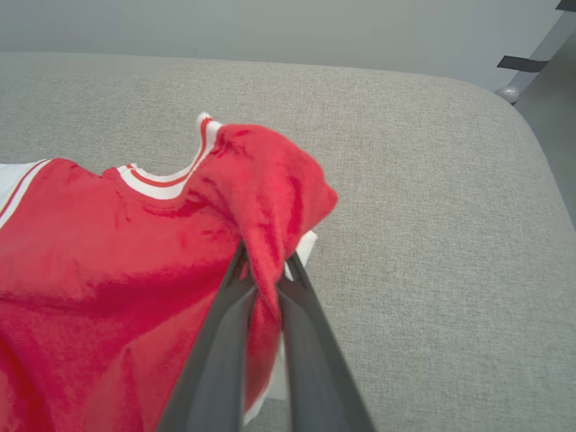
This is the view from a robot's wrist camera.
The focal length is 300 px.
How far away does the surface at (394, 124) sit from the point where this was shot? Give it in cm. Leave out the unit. 28.7
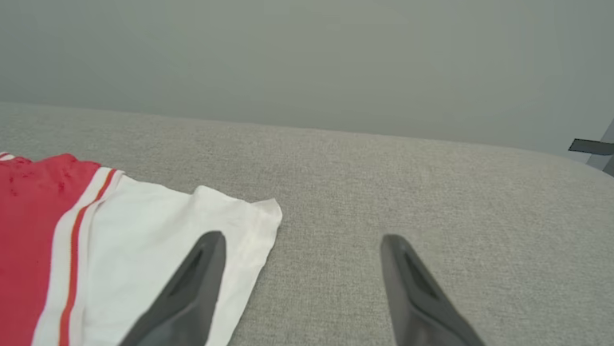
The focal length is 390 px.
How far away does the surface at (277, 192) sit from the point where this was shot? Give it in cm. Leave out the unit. 27.2
